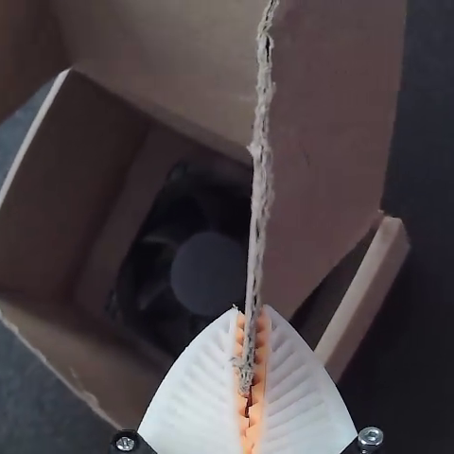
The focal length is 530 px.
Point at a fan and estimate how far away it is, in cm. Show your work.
Pixel: (185, 270)
Edges: (154, 342), (234, 182)
Span in pixels = √((234 - 154)² + (342 - 182)²) = 179 px
Physical span ≈ 10.0 cm
Depth = focal length × physical span / span in pixels = 530 × 10.0 / 179 = 29.6 cm
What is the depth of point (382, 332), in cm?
25.2
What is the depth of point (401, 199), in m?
0.26
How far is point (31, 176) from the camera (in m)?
0.25
